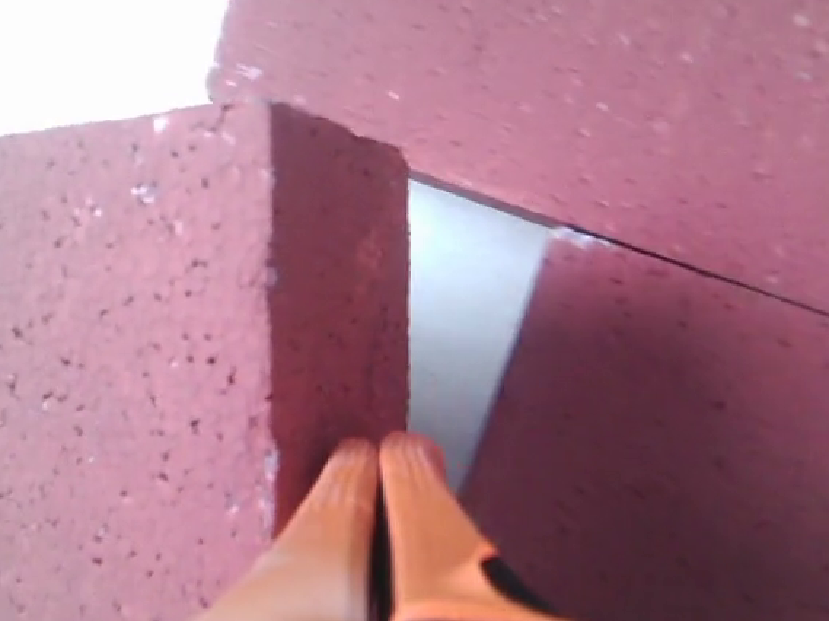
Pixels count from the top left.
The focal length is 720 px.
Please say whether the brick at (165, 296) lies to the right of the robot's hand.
no
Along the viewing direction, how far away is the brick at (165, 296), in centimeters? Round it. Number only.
11
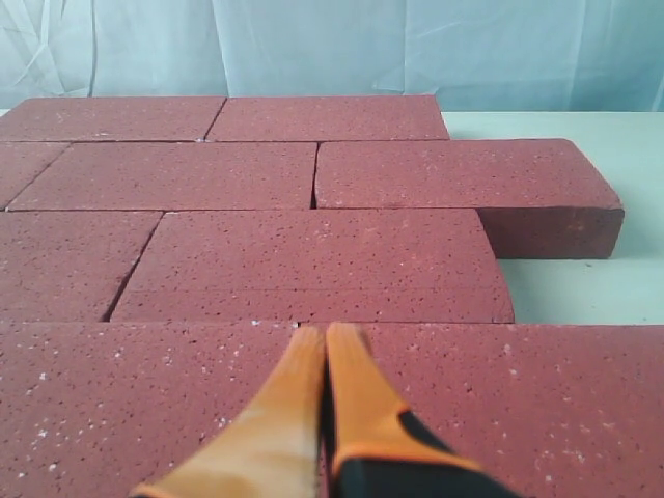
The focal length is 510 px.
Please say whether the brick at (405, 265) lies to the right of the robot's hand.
yes
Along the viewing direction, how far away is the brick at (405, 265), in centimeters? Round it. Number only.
33
